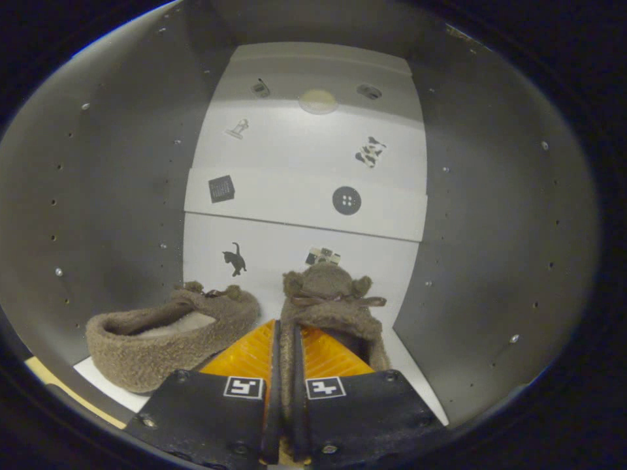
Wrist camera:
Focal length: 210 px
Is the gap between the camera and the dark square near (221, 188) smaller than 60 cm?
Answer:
yes
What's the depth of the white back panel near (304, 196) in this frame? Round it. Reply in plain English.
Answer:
Approximately 26 cm.
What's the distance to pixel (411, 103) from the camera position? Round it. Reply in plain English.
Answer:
Roughly 26 cm.
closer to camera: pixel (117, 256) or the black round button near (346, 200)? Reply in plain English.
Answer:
Pixel (117, 256), it seems.
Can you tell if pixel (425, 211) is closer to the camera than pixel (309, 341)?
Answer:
no
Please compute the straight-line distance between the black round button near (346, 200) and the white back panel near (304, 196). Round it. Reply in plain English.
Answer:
Somewhere around 5 cm.
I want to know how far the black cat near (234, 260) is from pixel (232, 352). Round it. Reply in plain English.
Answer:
Looks like 19 cm.
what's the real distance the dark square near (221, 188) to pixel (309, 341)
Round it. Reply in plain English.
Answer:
Around 24 cm.
